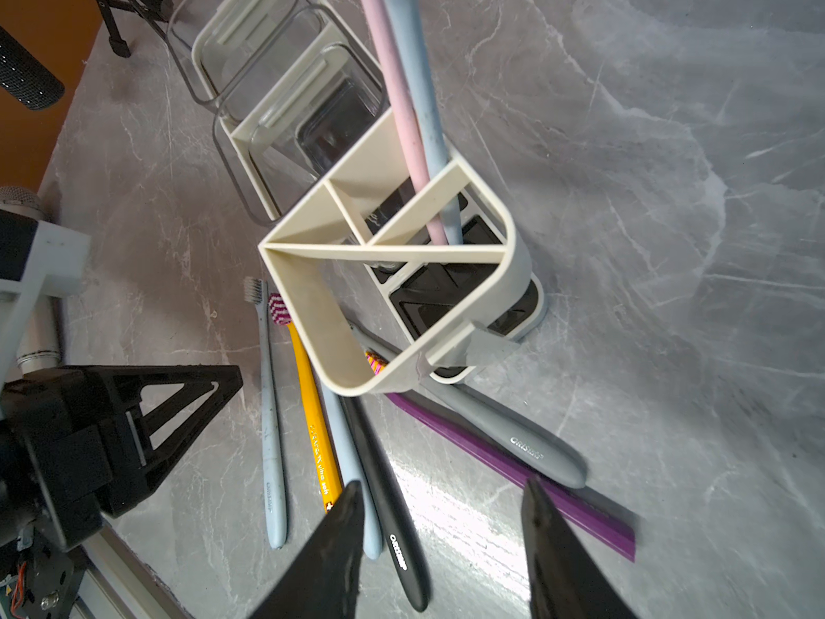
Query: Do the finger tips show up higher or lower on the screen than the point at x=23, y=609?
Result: higher
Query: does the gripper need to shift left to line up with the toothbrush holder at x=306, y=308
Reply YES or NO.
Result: YES
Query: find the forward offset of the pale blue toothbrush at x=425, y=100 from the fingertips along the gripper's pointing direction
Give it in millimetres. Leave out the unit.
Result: 32
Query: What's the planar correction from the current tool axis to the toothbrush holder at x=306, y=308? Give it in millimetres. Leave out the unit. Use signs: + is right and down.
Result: [-53, -26]
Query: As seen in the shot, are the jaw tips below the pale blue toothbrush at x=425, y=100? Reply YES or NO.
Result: YES
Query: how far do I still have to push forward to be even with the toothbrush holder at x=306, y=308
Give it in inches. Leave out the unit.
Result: 2
